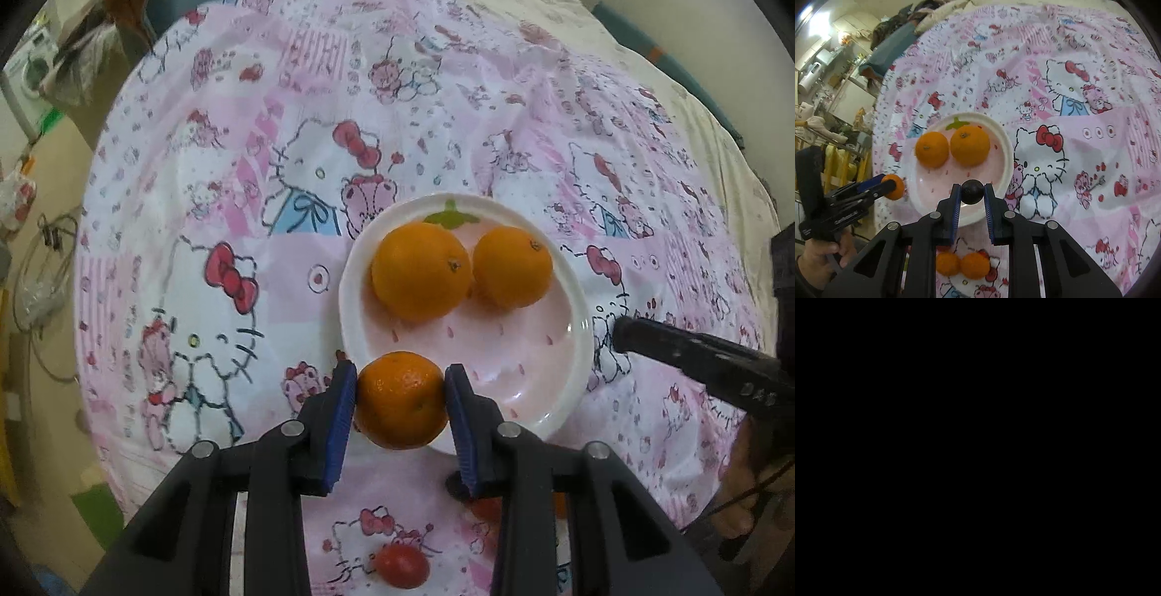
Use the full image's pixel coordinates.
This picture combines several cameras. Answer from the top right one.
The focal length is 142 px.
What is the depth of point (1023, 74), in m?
0.238
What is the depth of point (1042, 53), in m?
0.226
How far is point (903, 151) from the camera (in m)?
0.305
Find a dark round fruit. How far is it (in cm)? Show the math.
Position in the image: (972, 191)
Edge pixels: (972, 179), (972, 204)
Span in pixels = 204 − 179 = 25 px
Real span ≈ 2.4 cm
Depth = focal length × real span ÷ span in pixels = 142 × 2.4 ÷ 25 = 13.6 cm
